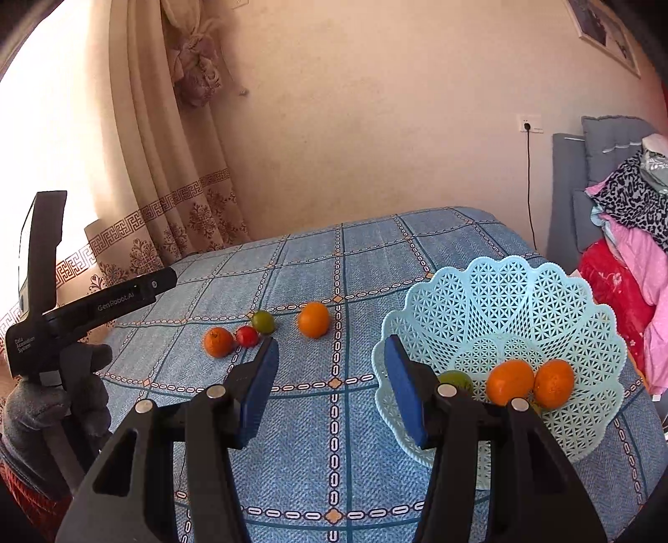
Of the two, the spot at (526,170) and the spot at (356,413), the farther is the spot at (526,170).
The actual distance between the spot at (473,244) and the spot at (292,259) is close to 318 mm.
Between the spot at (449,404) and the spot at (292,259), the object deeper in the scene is the spot at (292,259).
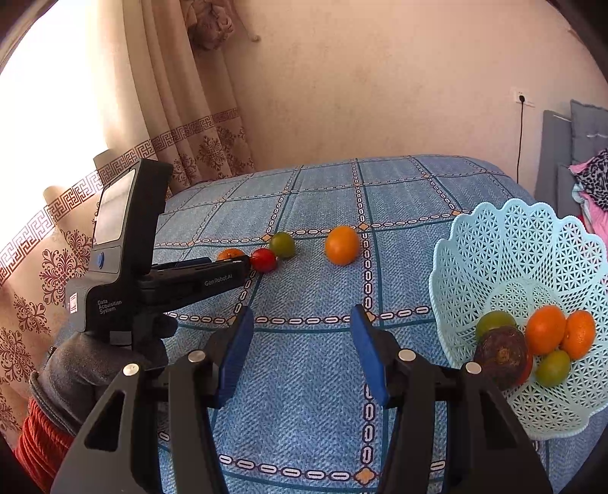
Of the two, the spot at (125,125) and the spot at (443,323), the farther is the spot at (125,125).
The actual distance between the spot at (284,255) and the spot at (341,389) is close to 156 mm.
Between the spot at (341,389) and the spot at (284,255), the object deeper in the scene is the spot at (284,255).
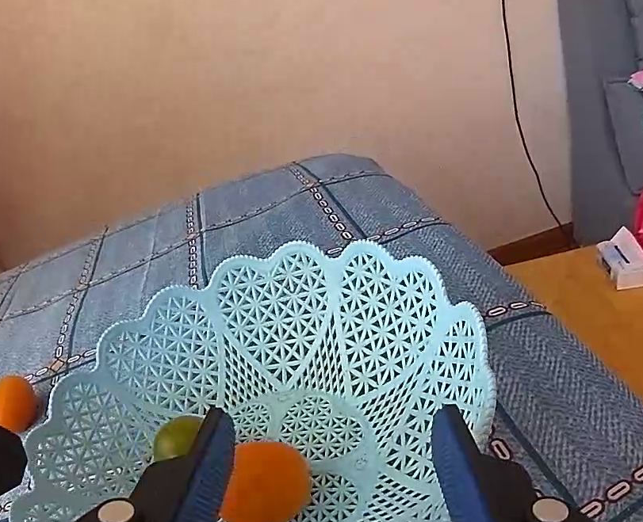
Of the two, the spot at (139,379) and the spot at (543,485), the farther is the spot at (139,379).
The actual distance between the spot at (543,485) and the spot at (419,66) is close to 1209 mm.
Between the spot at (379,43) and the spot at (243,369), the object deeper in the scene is the spot at (379,43).
